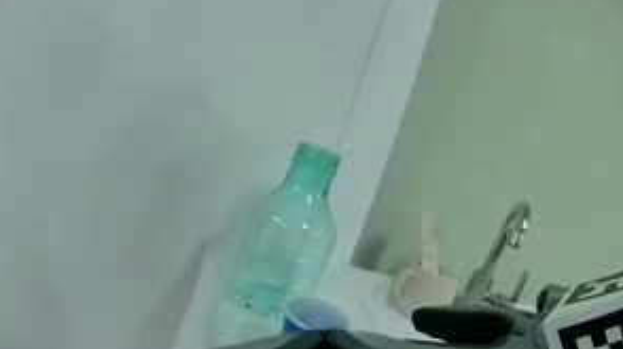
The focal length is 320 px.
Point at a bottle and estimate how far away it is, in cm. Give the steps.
Position in the image: (289, 231)
Endpoints: (250, 216), (330, 248)
Size in pixels = sqrt((330 - 250)**2 + (248 - 216)**2) = 86 px
Physical size ~ 11.8 cm
Distance = focal length * physical size / size in pixels = 320 * 11.8 / 86 = 43.9 cm
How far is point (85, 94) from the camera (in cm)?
48.7
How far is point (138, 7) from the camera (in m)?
0.486
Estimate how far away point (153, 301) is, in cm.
54.1
